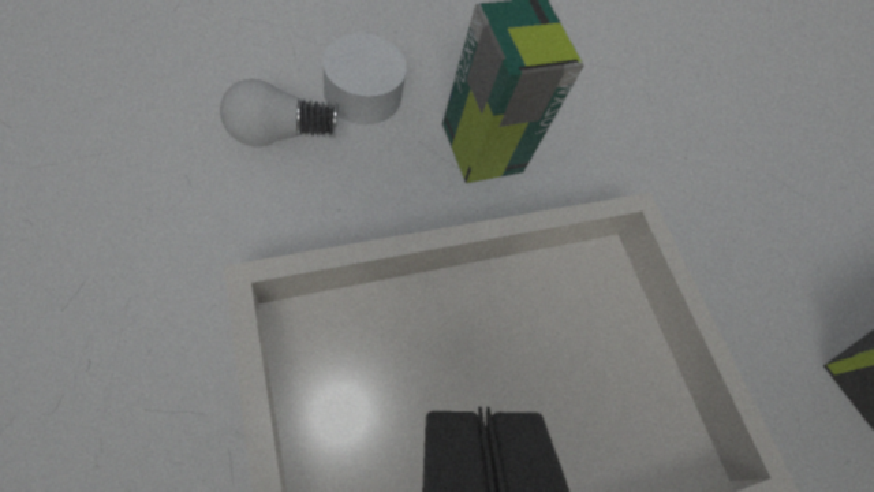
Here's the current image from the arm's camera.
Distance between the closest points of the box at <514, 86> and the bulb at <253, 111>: 1.7 inches
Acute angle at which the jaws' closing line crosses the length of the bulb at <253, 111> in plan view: 2°
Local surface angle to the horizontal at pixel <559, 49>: 0°
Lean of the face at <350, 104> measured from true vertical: 0°
